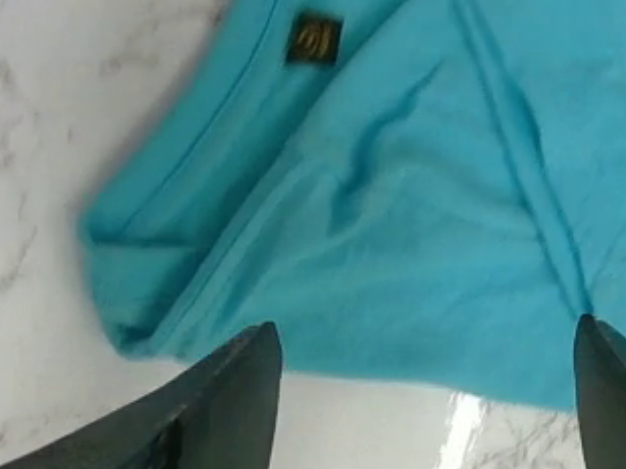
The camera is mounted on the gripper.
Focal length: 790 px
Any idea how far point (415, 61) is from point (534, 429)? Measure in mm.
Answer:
About 159 millimeters.
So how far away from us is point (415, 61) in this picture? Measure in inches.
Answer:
About 10.7 inches.
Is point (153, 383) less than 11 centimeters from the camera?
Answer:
No.
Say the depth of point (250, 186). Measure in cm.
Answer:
About 25.8 centimeters.
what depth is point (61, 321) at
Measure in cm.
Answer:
About 25.0 centimeters.
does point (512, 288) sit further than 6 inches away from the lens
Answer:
Yes.
